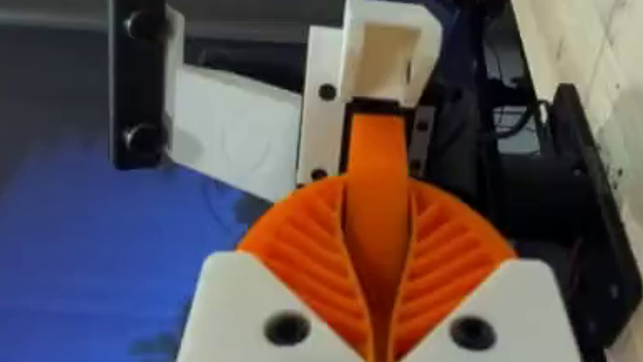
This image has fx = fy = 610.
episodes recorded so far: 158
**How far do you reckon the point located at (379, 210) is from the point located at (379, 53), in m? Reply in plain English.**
Just about 0.07 metres.

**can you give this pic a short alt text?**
close-up of a robot gripper with ribbed fingers

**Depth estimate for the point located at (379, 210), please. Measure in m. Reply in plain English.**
The point located at (379, 210) sits about 0.18 metres away.

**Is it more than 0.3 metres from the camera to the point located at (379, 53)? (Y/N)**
N

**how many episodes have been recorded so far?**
158 episodes

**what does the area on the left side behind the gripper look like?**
a blurry blue surface, dark near the top

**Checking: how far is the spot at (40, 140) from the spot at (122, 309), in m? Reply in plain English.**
About 0.67 metres.

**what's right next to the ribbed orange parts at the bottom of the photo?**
white pieces with dark round holes

